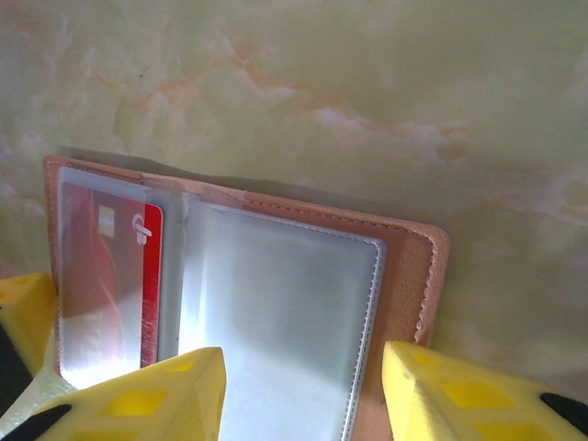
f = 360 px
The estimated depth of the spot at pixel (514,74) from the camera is 80 mm.
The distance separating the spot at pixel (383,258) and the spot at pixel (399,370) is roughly 29 mm.
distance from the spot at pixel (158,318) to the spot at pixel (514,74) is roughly 131 mm
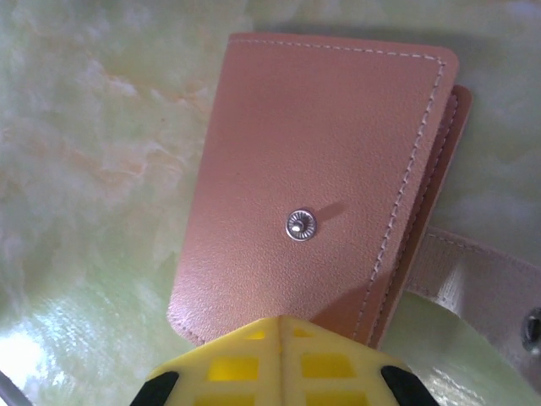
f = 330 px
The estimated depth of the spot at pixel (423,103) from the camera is 78 mm.
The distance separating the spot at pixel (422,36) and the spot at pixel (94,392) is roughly 217 mm.
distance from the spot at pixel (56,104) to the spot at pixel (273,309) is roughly 158 mm
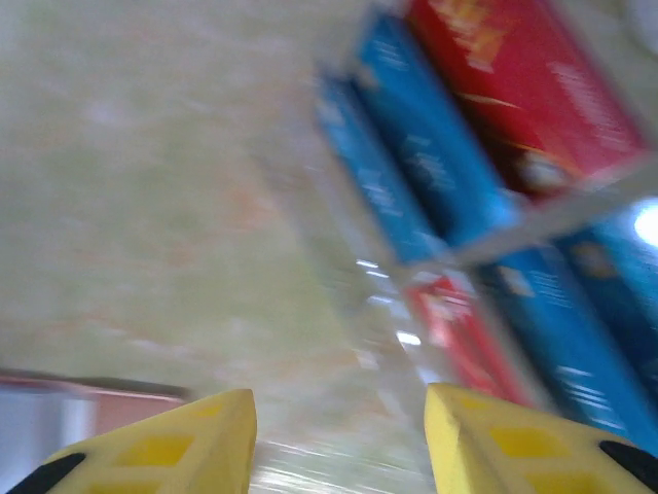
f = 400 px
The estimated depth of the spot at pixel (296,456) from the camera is 222 mm.
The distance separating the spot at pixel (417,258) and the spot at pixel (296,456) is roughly 137 mm.
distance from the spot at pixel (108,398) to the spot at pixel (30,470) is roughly 68 mm
